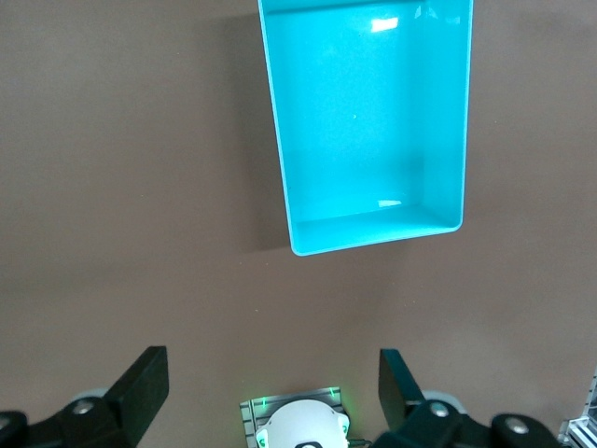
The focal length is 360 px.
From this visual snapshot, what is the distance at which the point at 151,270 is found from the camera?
57.2 cm

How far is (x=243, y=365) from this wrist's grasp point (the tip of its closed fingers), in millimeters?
539

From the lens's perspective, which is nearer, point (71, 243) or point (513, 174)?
point (71, 243)

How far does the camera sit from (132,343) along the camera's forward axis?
24.12 inches

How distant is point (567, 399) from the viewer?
0.802 metres

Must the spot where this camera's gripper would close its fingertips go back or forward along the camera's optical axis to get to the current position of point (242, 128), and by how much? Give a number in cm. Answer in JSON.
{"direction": "forward", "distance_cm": 35.3}

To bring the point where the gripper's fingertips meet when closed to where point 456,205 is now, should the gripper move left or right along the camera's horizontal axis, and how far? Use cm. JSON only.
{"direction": "right", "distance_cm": 22.6}

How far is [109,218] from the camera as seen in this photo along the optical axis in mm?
536

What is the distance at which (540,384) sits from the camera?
77.4cm

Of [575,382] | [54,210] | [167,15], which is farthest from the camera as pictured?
[575,382]

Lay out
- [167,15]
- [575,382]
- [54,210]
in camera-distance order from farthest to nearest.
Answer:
1. [575,382]
2. [54,210]
3. [167,15]

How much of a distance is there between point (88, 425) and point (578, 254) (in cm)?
81.3

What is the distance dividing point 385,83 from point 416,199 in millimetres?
188

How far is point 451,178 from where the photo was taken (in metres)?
0.499

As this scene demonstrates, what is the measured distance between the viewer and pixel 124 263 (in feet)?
1.846

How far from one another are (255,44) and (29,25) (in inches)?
10.90

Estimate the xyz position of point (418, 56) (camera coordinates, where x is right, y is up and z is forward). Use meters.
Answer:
(0.168, 0.242, 0.513)

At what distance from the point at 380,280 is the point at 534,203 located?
0.298 m

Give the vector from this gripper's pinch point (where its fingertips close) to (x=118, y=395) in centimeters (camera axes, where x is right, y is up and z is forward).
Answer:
(-4.7, 0.6, -5.0)

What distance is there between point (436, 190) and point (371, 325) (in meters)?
0.275

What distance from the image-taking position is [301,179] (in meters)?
0.554

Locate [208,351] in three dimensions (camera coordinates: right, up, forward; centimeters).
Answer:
(-16.4, -22.3, 63.7)

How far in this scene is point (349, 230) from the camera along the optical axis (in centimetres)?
52.7

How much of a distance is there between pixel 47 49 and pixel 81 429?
1.719 ft

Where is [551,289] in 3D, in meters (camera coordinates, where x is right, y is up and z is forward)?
(0.484, -0.124, 0.689)

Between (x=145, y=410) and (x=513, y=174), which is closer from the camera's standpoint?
(x=145, y=410)

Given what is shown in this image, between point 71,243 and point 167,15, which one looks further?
point 71,243
